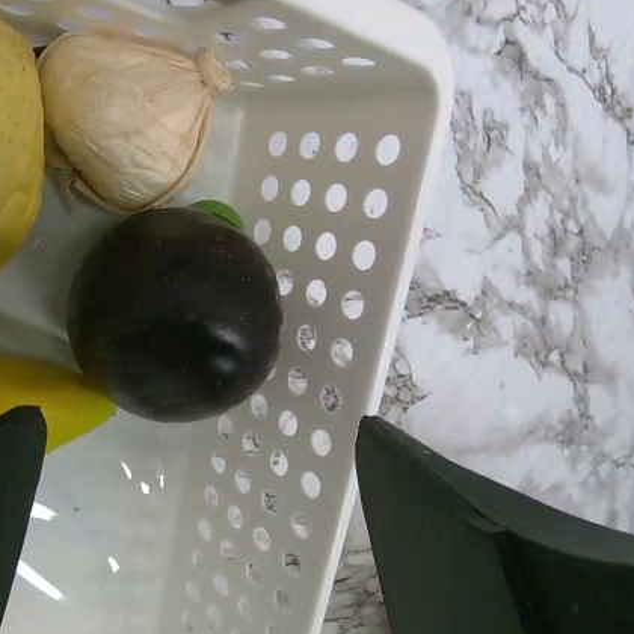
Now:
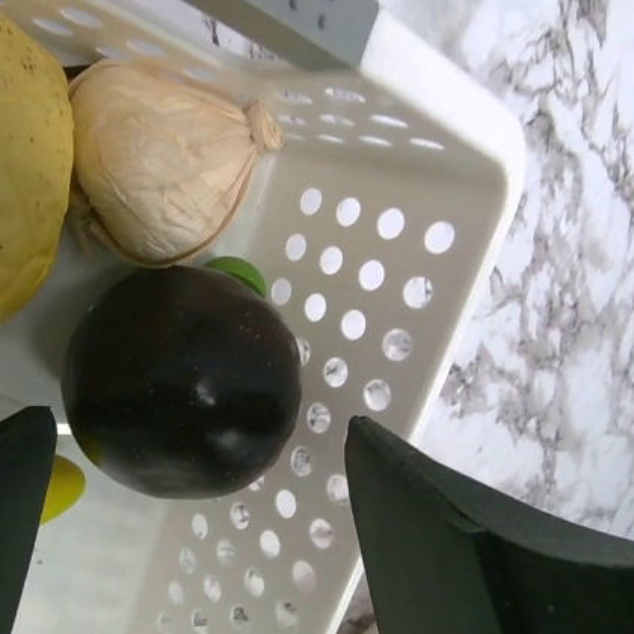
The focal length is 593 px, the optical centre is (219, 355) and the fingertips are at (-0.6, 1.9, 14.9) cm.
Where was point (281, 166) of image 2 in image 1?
[249, 117]
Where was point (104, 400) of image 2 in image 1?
[102, 331]
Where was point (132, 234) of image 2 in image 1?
[108, 182]
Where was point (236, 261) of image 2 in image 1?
[214, 203]
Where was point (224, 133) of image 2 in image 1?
[176, 80]
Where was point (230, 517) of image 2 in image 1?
[242, 446]
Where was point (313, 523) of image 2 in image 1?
[313, 435]
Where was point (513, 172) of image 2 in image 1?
[442, 78]
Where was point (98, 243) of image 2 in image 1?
[85, 199]
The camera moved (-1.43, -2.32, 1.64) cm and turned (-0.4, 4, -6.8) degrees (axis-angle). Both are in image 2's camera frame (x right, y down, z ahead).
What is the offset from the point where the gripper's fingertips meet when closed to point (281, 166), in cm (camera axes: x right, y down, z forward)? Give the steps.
Same point in image 1: (249, 117)
Lens distortion: small
Corrected for the turn = (249, 117) rotated by (0.4, -4, 6.8) degrees = (236, 116)
Disparity in y = 116 - 166 = -50 px
Pixels from centre = 116 - 355 = -239 px
Depth = (focal length * move down - pixels from centre * move ahead) / disparity = (593 * (-2.32) - (-239) * 1.64) / (-50) = (-1375.76 - (-391.96)) / (-50) = -983.8 / (-50) = 19.7 cm
Right of the camera = (x - centre x) * depth / focal length = (281 - 219) * 19.7 / 593 = 2.1 cm
Down from the camera = (y - centre y) * depth / focal length = (166 - 355) * 19.7 / 593 = -6.3 cm
Offset = (right, down, depth) - fingertips = (2.1, -6.3, 19.7) - (-0.6, 1.9, 14.9) = (2.7, -8.2, 4.8) cm
If I closed now, would that point be between the fingertips? no
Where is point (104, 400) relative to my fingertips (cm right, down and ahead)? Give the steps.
Same point in image 1: (102, 331)
Lens distortion: small
Corrected for the turn = (102, 331) rotated by (0.4, -4, 6.8) degrees = (62, 310)
Disparity in y = 310 - 400 = -90 px
Pixels from centre = 310 - 355 = -45 px
Depth = (focal length * move down - pixels from centre * move ahead) / disparity = (593 * (-2.32) - (-45) * 1.64) / (-90) = (-1375.76 - (-73.8)) / (-90) = -1301.96 / (-90) = 14.5 cm
Right of the camera = (x - centre x) * depth / focal length = (104 - 219) * 14.5 / 593 = -2.8 cm
Down from the camera = (y - centre y) * depth / focal length = (400 - 355) * 14.5 / 593 = 1.1 cm
Offset = (right, down, depth) - fingertips = (-2.8, 1.1, 14.5) - (-0.6, 1.9, 14.9) = (-2.2, -0.8, -0.4) cm
If I closed now, would that point be between the fingertips? maybe
